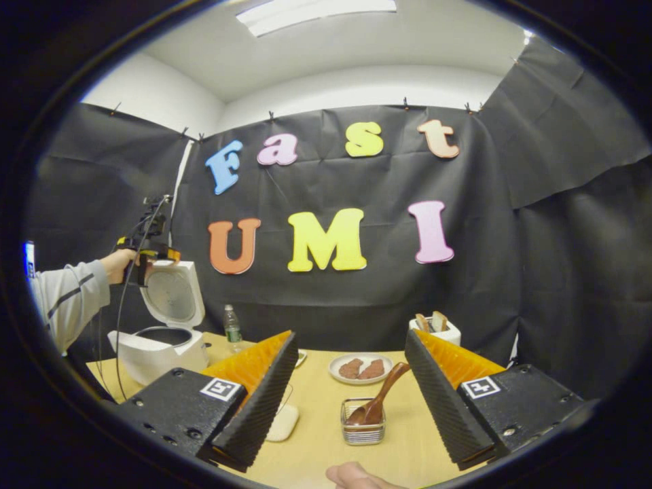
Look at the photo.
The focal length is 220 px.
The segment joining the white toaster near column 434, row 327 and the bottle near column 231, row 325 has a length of 722 mm.
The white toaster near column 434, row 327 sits 553 mm from the camera.
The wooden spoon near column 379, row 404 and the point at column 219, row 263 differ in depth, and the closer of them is the wooden spoon near column 379, row 404.
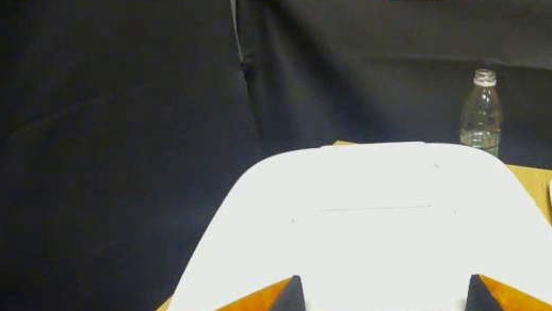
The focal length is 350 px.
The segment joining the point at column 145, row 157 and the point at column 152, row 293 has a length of 373 mm.
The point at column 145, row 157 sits 693 mm from the camera.
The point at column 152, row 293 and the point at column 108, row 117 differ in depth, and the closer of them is the point at column 108, row 117.
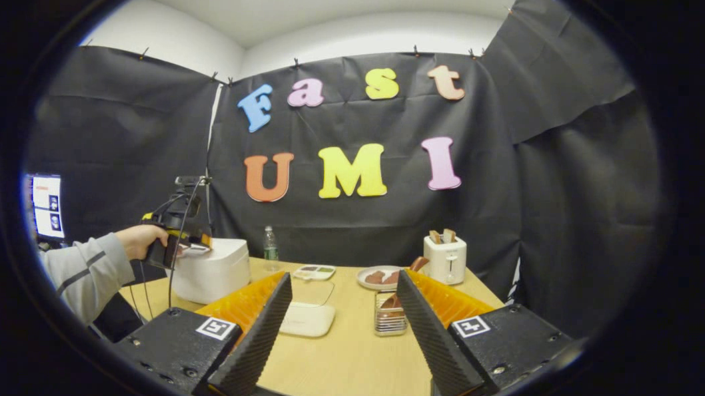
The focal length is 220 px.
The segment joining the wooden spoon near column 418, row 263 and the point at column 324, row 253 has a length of 710 mm.
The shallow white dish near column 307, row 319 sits 463 mm from the camera.
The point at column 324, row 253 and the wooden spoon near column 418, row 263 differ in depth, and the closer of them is the wooden spoon near column 418, row 263.
